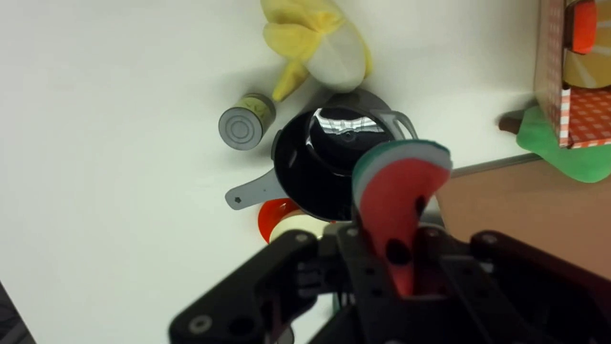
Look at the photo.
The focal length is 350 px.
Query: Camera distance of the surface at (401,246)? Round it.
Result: Depth: 13 centimeters.
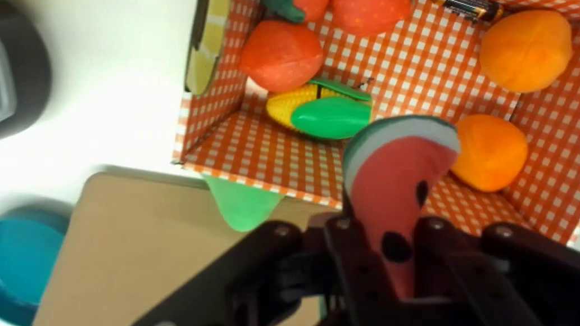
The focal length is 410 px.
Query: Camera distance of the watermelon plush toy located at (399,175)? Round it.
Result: Depth: 14 centimeters.
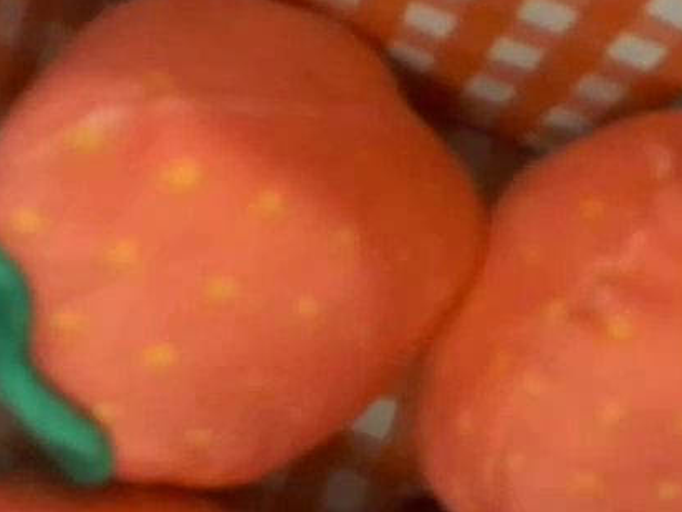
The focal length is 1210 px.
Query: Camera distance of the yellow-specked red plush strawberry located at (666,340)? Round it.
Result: Depth: 13 centimeters.
